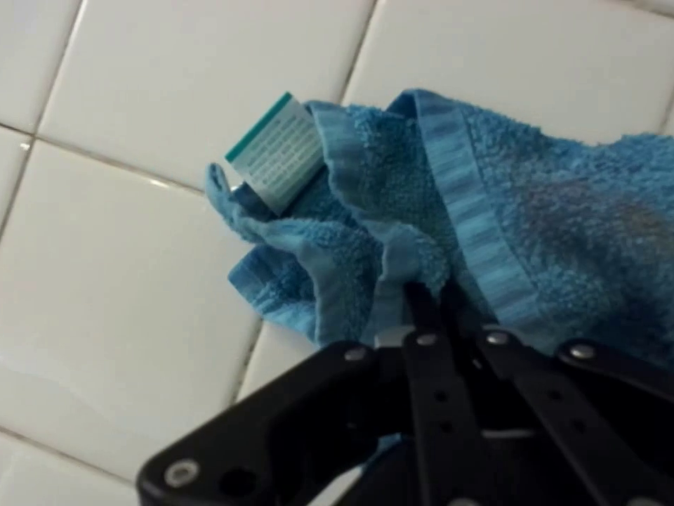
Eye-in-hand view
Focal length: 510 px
The scene depth at the white tiled counter at column 115, row 294 is 7.8 in.
The distance separating the white tiled counter at column 115, row 294 and the spot at pixel column 128, row 431 is roughly 2.0 in.
Between the white label at column 281, row 155 and the spot at pixel column 38, row 167, the more distant from the lens is the spot at pixel column 38, row 167.
Checking the spot at pixel column 123, row 160 against the spot at pixel column 448, row 358, the farther from the camera turns out to be the spot at pixel column 123, row 160.
The spot at pixel column 128, row 431 lies at roughly 7.7 in from the camera.
The spot at pixel column 187, row 115 lies at roughly 7.8 in from the camera.
From the lens, the spot at pixel column 91, row 282 is about 7.9 in away.
